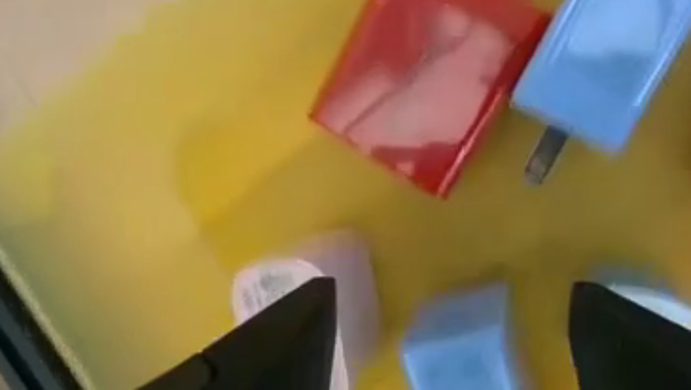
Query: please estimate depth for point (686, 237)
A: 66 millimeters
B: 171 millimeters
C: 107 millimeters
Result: B
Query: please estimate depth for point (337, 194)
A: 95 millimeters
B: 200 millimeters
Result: B
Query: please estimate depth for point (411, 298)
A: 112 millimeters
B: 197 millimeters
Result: B
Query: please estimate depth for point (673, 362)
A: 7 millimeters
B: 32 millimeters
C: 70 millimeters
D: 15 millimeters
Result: C
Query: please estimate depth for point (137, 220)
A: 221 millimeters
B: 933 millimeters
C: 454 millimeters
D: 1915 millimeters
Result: A
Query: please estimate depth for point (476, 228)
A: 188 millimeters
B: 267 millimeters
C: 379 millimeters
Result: A
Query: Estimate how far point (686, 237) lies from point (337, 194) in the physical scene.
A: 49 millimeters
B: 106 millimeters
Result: B
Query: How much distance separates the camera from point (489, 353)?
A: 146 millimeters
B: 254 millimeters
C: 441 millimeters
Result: A
